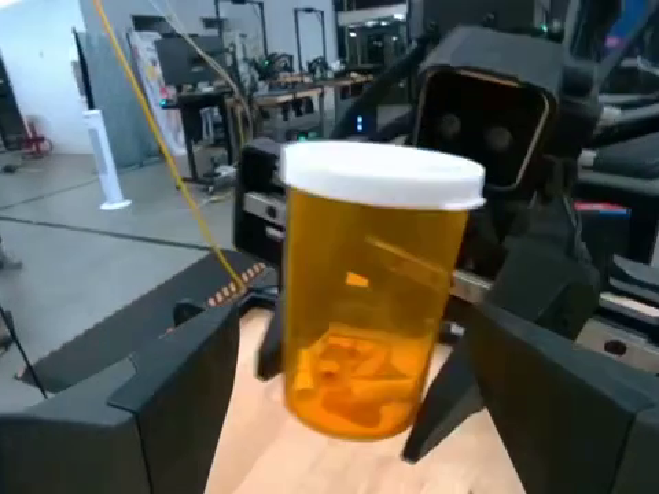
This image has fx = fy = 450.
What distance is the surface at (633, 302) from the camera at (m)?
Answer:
Roughly 0.161 m from the viewpoint.
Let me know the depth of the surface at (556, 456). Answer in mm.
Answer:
I'd estimate 75 mm.
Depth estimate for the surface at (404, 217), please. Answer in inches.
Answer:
The depth is 3.6 in.
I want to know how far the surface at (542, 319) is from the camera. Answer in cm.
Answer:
Its depth is about 14.0 cm.
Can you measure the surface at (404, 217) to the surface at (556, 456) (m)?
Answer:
approx 0.050 m
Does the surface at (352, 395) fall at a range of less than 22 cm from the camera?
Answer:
yes
